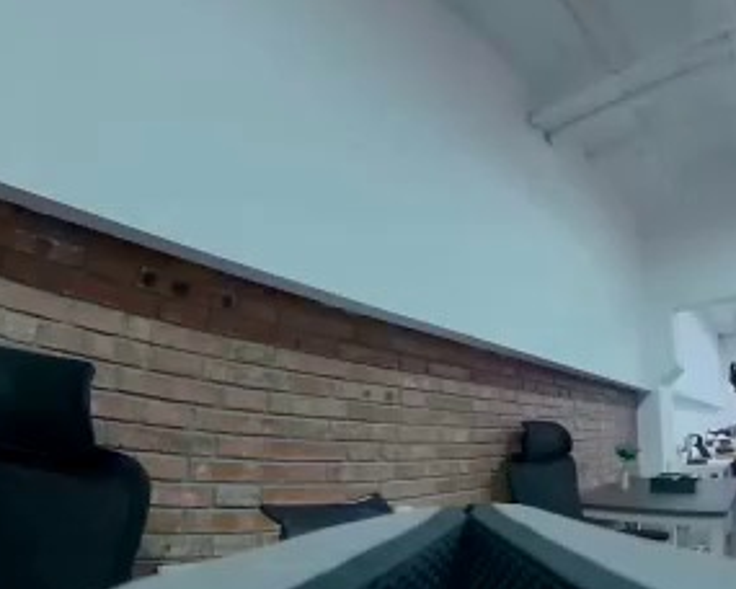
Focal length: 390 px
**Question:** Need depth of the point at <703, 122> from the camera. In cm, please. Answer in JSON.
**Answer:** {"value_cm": 194.7}

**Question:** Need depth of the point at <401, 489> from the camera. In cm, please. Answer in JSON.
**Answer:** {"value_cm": 115.6}

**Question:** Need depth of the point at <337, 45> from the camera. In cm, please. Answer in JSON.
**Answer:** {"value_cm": 120.2}

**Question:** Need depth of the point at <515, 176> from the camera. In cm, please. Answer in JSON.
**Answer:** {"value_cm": 172.7}

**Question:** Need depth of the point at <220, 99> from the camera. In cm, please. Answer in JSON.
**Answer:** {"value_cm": 93.7}

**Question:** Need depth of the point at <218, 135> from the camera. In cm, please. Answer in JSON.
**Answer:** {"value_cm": 91.9}

